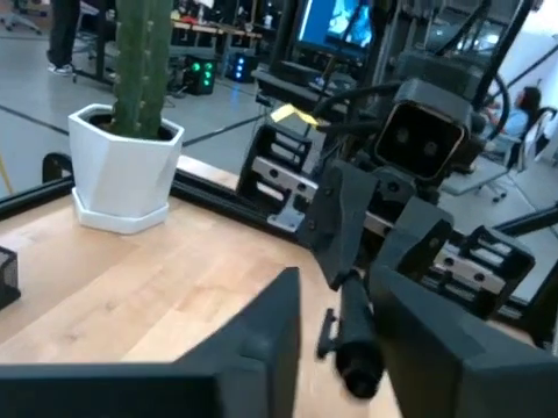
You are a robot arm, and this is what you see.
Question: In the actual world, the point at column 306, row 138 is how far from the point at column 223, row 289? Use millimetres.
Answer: 292

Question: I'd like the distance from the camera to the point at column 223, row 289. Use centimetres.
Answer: 47.3

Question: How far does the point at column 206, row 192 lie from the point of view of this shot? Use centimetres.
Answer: 67.0

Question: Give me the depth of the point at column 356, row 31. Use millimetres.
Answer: 1195

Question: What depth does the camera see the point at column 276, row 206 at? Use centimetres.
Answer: 26.7

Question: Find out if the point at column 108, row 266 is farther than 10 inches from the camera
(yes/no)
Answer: yes

